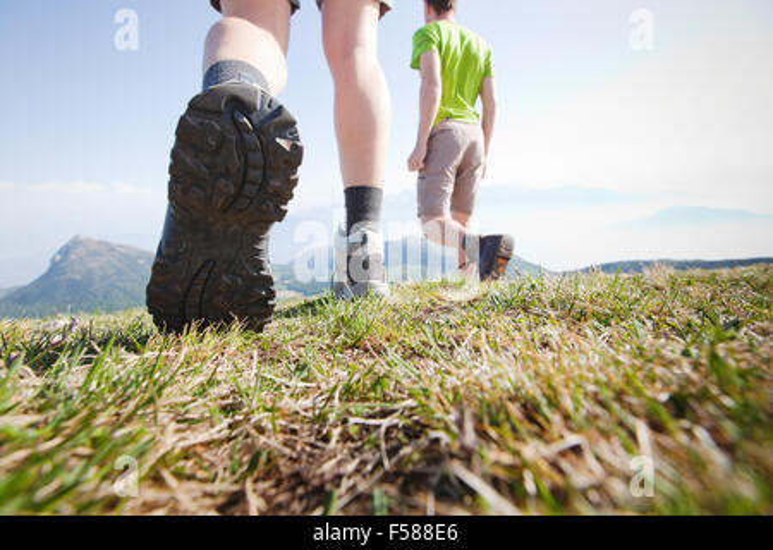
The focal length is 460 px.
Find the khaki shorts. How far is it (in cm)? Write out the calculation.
Position in the image: (452, 169)
Edges: (438, 217), (464, 122)
Size in pixels = sqrt((464 - 438)**2 + (217 - 122)**2) = 98 px
Physical size ~ 54.7 cm
Distance = focal length * physical size / size in pixels = 460 * 54.7 / 98 = 256.8 cm
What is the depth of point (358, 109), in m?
1.491
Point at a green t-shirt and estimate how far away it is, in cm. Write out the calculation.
Position in the image: (456, 66)
Edges: (442, 21), (473, 121)
Size in pixels = sqrt((473 - 442)**2 + (121 - 21)**2) = 105 px
Physical size ~ 61.3 cm
Distance = focal length * physical size / size in pixels = 460 * 61.3 / 105 = 268.6 cm
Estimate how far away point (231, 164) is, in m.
1.036
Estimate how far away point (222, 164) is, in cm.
103.4
